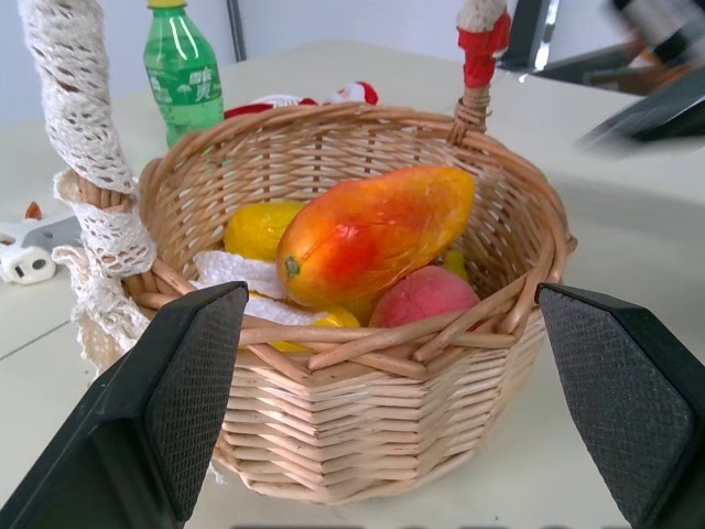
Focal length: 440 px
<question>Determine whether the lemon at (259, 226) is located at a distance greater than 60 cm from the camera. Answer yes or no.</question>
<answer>no</answer>
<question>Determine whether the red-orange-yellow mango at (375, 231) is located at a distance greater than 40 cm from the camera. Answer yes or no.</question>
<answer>no</answer>
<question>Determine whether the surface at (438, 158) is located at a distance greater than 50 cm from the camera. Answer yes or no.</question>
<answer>no</answer>
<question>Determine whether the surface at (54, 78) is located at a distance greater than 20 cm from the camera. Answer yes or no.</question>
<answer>no</answer>
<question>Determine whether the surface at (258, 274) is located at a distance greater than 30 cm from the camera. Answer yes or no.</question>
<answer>no</answer>
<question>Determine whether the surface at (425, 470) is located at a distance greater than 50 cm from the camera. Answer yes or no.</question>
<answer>no</answer>
